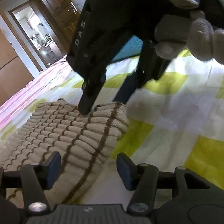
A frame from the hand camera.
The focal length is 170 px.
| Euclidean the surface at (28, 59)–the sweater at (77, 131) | 251.3 cm |
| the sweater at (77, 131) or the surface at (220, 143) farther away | the sweater at (77, 131) |
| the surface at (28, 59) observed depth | 225.8 cm |
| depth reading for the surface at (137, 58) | 36.8 cm |
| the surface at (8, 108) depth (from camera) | 76.5 cm |
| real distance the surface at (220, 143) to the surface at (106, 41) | 13.0 cm |
